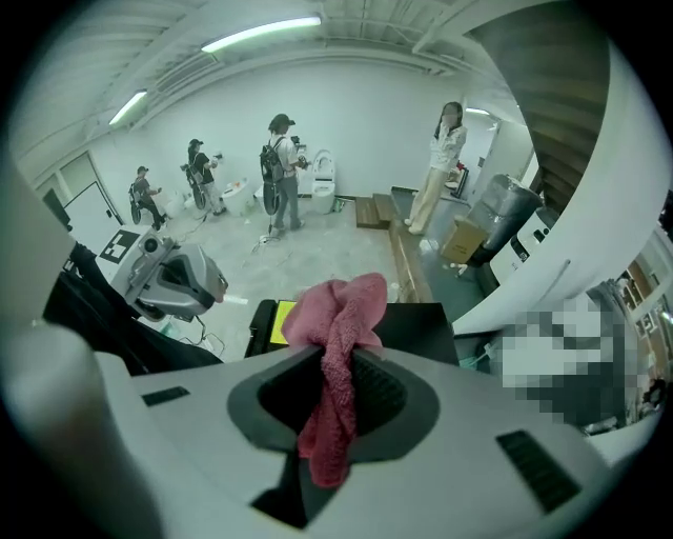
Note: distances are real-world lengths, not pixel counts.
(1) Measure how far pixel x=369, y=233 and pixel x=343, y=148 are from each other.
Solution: 1.66m
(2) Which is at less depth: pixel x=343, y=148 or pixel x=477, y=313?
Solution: Pixel x=477, y=313
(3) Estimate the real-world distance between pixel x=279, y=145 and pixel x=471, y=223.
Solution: 2.38m
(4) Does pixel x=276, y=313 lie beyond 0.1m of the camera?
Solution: Yes
